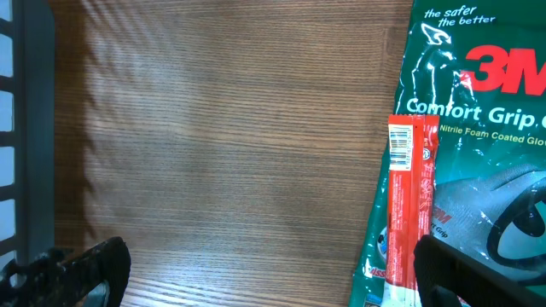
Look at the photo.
(1) Is the tool tip left of the packet at pixel x=473, y=73?
Solution: yes
(2) How far left or right should I steer the arm to line up with the red stick pack at pixel x=412, y=128, in metres?
Solution: 0.097 metres to the right
(3) What is the forward (approach-axis) distance from the jaw tips to the packet at pixel x=473, y=73, in metres?
Solution: 0.115 metres
(4) Report the distance the red stick pack at pixel x=412, y=128 lies ahead of the fingertips along the gripper's heading. Give it in metres.
Solution: 0.109 metres
